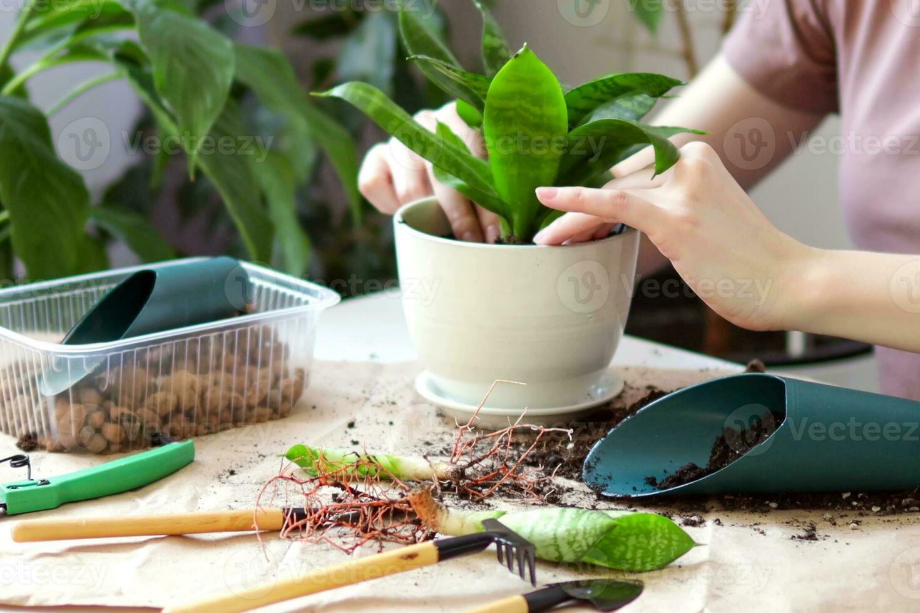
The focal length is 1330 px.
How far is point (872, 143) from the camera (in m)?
0.981
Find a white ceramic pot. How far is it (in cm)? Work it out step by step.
Position in the image: (512, 311)
Opposite edges: (401, 285), (620, 336)
Size in the image = sqrt((620 - 401)**2 + (336 - 285)**2) = 225 px
Real size ~ 13.5 cm
Depth = focal length * real size / size in the image = 1330 * 13.5 / 225 = 79.8 cm
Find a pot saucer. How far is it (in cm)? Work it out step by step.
Position in the image: (511, 415)
Opposite edges: (422, 397), (619, 393)
Size in the image = sqrt((619 - 422)**2 + (397 - 393)**2) = 197 px
Real size ~ 12.2 cm
Depth = focal length * real size / size in the image = 1330 * 12.2 / 197 = 82.4 cm
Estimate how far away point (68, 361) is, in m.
0.765
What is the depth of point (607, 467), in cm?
75.0
